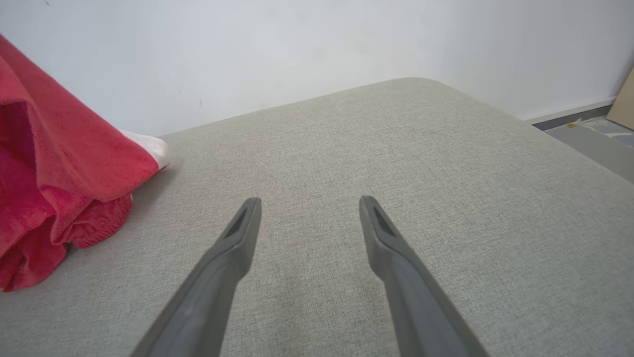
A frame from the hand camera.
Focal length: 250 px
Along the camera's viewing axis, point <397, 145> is 27 centimeters out.
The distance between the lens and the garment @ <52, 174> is 18 centimeters.
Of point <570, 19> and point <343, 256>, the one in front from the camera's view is point <343, 256>.
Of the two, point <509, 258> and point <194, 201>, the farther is point <194, 201>.
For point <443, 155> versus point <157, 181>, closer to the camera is point <443, 155>.
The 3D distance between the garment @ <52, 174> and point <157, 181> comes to 11 centimeters.
